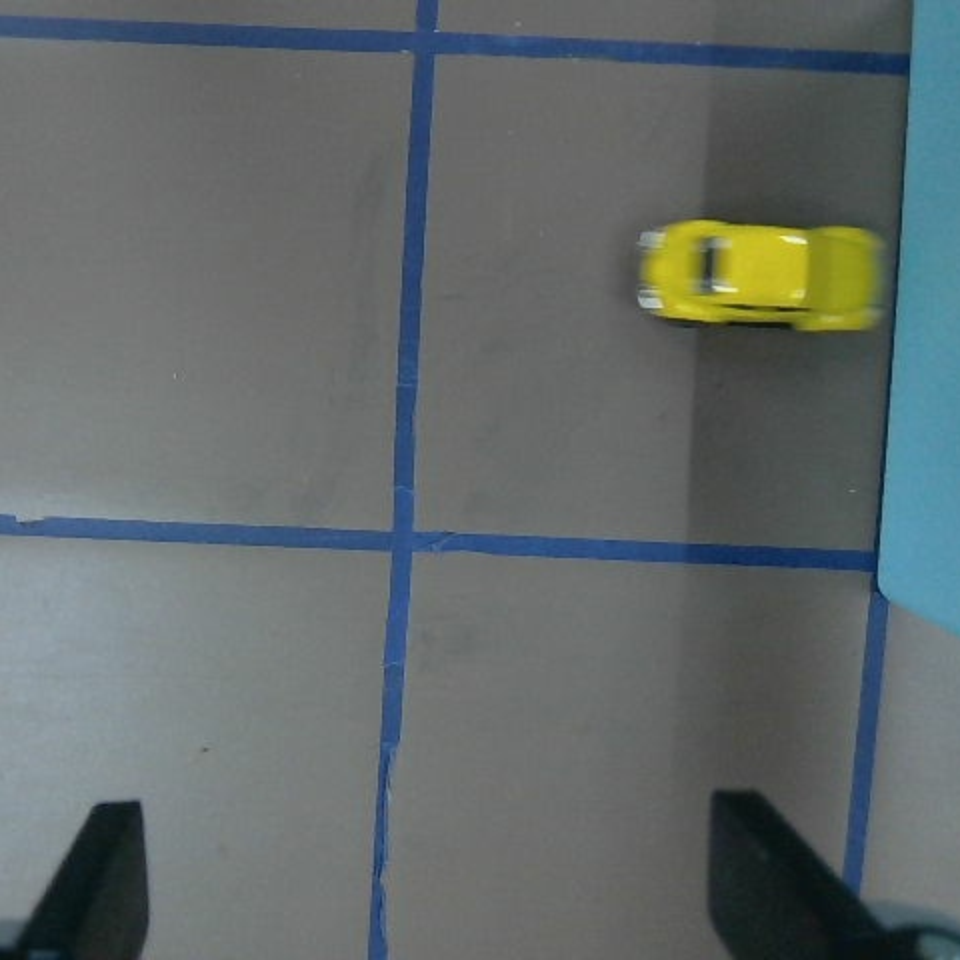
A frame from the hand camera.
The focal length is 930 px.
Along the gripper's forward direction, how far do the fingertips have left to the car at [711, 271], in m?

0.278 m

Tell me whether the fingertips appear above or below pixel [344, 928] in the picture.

above

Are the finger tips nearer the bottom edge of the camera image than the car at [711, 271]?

yes

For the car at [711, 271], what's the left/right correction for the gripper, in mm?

right 150 mm

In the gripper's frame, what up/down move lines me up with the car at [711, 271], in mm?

up 123 mm

